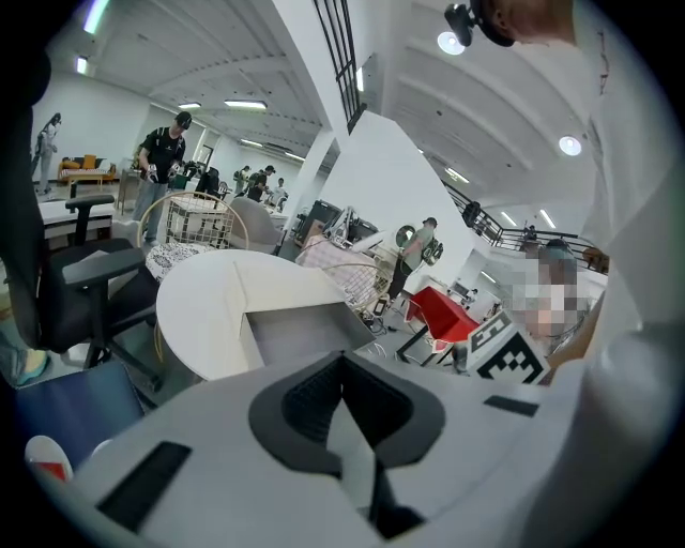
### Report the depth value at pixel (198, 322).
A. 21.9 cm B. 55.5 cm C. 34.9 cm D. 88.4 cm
A

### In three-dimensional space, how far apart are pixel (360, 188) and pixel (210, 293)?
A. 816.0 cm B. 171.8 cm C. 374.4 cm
C

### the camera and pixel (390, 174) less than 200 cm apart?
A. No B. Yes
A

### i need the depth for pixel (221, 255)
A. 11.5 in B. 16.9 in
B

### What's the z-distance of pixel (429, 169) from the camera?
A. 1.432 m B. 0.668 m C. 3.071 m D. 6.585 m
C

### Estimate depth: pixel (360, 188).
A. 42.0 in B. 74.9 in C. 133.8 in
C

